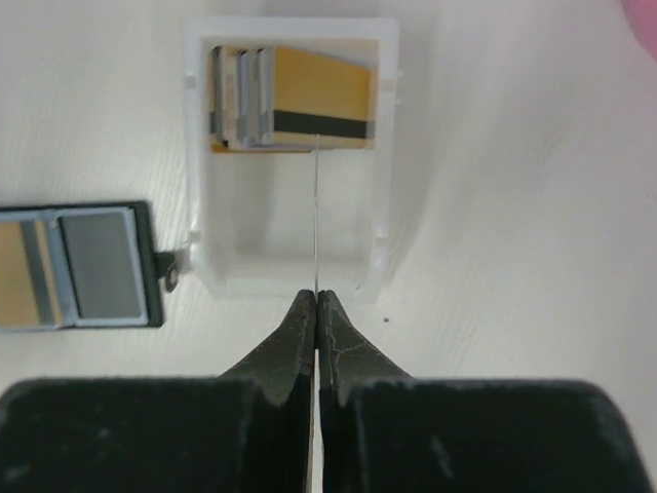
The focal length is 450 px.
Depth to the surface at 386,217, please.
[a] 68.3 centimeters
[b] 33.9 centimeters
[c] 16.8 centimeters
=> [b]
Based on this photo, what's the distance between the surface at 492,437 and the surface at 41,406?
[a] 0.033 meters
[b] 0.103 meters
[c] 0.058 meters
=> [a]
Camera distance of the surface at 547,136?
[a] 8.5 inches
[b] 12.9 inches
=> [b]
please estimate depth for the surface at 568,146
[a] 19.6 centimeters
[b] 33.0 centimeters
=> [b]
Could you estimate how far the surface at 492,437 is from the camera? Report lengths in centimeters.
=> 3.1 centimeters
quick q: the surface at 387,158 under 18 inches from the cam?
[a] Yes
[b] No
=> [a]
